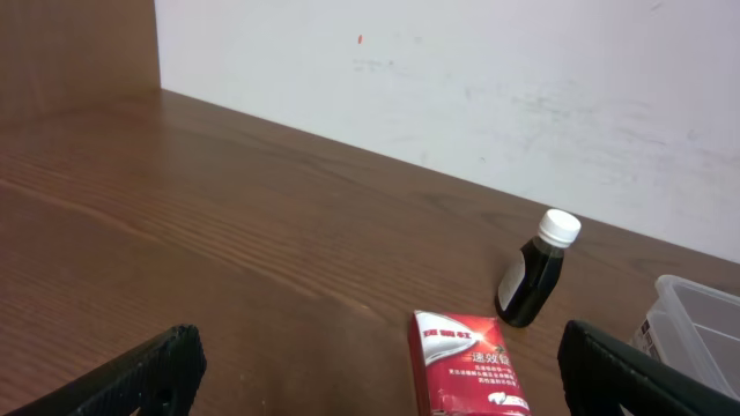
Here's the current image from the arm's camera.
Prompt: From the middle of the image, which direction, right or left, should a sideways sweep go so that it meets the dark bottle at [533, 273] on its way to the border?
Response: right

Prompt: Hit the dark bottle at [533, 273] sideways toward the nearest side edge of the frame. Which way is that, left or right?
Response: right

